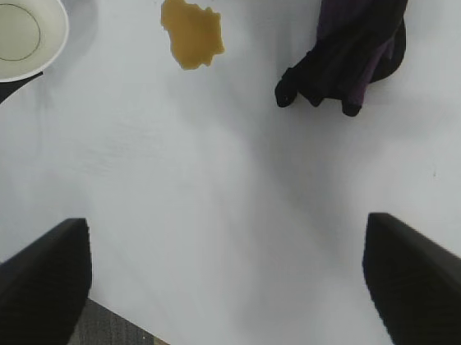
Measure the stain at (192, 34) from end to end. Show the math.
Actual span ~ 5.2 cm
Edges: (189, 4), (196, 68)
Span in the image = sqrt((196 - 189)**2 + (68 - 4)**2) = 64 px
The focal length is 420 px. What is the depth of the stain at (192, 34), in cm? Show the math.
Distance = focal length * actual span / span in the image = 420 * 5.2 / 64 = 34.1 cm
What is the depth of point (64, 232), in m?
0.107
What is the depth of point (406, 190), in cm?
26.9
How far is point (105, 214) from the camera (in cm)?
44.4
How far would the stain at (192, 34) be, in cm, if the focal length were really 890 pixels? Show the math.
Distance = focal length * actual span / span in the image = 890 * 5.2 / 64 = 72.3 cm
